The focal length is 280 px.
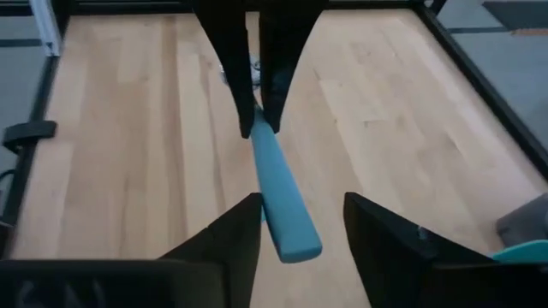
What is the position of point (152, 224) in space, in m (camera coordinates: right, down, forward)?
(-0.145, 0.082, 0.329)

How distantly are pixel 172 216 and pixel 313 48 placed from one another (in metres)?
0.394

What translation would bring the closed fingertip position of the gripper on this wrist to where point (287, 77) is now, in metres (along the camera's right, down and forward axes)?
(-0.005, -0.054, 0.017)

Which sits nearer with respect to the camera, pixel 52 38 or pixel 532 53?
pixel 52 38

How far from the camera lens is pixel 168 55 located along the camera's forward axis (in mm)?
479

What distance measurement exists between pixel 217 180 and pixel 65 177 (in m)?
0.188

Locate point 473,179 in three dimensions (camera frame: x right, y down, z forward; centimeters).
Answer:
(30.0, 3.5, 41.5)

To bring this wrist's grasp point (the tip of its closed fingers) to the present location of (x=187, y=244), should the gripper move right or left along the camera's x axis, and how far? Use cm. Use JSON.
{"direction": "left", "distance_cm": 3.1}

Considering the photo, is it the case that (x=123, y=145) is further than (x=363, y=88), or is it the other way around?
(x=363, y=88)

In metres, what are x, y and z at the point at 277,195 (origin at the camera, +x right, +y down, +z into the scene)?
(0.001, 0.014, 0.101)

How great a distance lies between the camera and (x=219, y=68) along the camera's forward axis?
0.474 metres

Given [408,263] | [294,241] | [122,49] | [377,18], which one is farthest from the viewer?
[377,18]

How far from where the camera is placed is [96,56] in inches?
18.06

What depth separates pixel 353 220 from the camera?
3.75 inches

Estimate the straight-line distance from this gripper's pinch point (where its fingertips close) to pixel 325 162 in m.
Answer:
0.299

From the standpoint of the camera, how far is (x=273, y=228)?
93mm

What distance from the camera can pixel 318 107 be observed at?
454 mm

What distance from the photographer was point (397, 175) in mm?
403

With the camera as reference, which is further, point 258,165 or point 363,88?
point 363,88

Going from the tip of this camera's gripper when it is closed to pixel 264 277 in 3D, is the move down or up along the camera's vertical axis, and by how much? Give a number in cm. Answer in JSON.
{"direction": "down", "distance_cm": 11.9}

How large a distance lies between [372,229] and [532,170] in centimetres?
51.8

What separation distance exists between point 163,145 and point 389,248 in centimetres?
36.6

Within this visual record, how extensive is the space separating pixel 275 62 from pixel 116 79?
413 millimetres

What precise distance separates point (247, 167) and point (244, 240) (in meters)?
0.310

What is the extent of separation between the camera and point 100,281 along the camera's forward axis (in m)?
0.036

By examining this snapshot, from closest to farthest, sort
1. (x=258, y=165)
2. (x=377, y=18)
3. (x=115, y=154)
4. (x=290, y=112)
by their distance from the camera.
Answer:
(x=258, y=165)
(x=115, y=154)
(x=290, y=112)
(x=377, y=18)

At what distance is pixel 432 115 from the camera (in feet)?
1.557
